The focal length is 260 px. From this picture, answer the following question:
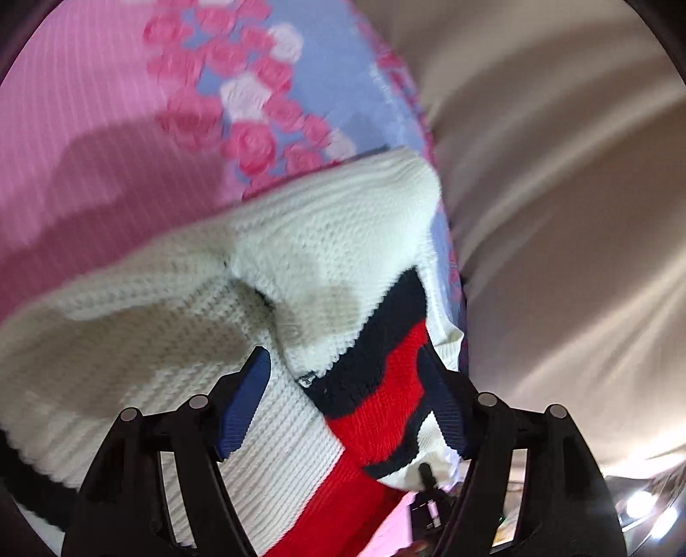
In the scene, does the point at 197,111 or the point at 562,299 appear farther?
the point at 562,299

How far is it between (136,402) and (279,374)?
80 mm

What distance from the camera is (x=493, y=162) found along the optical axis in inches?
12.47

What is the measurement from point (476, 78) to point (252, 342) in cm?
42.0

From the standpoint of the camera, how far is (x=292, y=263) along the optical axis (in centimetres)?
13.2

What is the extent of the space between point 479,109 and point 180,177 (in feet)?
1.291

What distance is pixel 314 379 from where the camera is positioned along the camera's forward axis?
151 millimetres

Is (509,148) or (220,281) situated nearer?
(220,281)

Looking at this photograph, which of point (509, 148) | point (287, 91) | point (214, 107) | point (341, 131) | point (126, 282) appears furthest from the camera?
point (509, 148)

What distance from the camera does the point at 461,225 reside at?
0.417 m

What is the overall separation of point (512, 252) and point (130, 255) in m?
0.457

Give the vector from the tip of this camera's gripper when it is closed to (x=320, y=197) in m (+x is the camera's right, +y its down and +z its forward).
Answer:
(-0.012, -0.083, 0.020)

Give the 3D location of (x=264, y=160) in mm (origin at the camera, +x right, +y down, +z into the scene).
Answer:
(-43, -67, 133)

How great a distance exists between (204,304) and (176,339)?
21mm

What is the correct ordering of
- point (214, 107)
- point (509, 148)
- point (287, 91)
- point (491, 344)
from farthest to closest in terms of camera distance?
1. point (491, 344)
2. point (509, 148)
3. point (287, 91)
4. point (214, 107)

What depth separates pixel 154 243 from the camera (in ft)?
0.289

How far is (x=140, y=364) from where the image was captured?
0.082 m

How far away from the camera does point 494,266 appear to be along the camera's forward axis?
0.401m

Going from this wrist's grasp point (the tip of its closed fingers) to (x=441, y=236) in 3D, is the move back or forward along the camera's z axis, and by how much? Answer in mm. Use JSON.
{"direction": "forward", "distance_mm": 256}

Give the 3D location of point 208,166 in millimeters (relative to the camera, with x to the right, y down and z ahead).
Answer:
(-64, -55, 107)

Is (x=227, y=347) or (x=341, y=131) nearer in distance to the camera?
(x=227, y=347)

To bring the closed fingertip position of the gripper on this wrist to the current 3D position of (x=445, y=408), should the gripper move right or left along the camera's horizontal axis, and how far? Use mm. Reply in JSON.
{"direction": "right", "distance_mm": 37}

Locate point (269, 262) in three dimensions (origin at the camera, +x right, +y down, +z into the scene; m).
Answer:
(-0.035, -0.008, 0.122)

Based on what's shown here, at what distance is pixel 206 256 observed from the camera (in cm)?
10.4

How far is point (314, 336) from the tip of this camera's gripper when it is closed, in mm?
21

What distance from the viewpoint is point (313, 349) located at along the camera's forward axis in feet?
0.475

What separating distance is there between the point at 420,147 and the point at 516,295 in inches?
11.18
